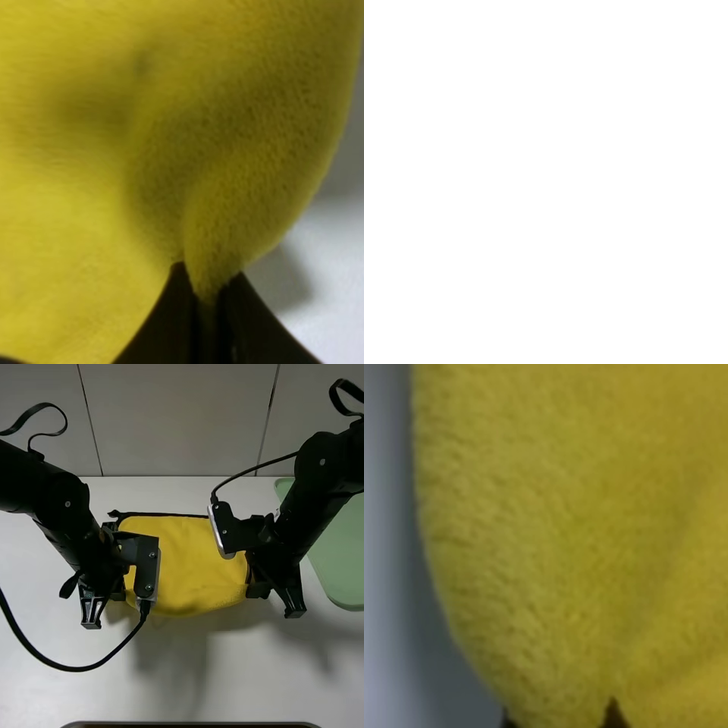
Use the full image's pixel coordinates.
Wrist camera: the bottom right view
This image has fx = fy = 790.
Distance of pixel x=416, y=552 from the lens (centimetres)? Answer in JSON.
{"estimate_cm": 16.0}

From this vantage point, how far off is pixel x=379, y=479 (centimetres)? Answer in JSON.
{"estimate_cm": 15.7}

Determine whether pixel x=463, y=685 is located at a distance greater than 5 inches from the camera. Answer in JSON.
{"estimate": true}

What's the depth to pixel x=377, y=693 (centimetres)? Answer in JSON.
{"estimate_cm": 16.7}

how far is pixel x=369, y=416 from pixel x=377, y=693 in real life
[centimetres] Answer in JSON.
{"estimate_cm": 5.8}

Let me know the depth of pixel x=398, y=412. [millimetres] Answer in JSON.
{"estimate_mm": 154}

